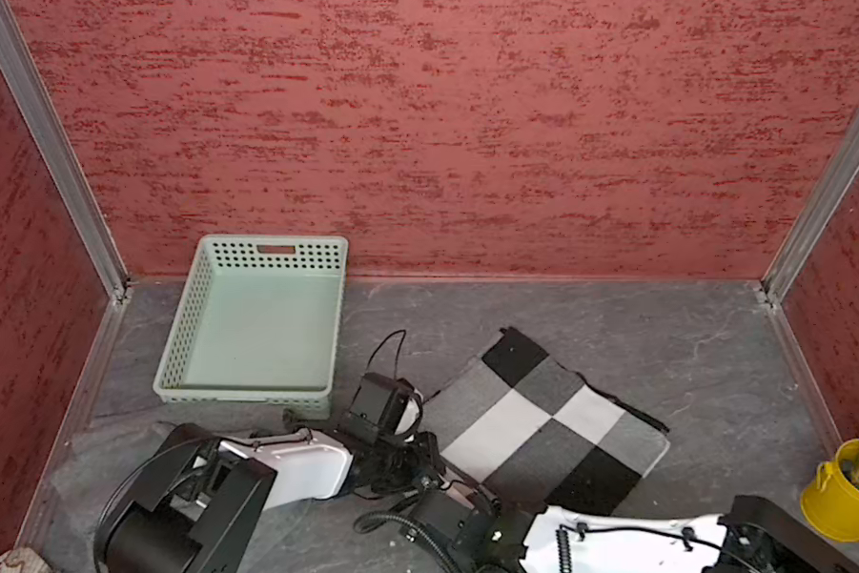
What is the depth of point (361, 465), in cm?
74.1
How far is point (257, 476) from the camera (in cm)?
53.0
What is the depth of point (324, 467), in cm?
68.3
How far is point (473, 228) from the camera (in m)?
1.178
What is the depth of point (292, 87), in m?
0.969
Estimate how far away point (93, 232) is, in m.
1.162
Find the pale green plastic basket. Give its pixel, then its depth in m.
(255, 319), 1.196 m
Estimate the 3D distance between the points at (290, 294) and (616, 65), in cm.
63.8
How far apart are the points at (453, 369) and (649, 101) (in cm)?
49.1
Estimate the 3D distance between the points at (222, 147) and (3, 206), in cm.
31.1
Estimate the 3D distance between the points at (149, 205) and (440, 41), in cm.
55.2
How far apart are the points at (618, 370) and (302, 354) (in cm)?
51.6
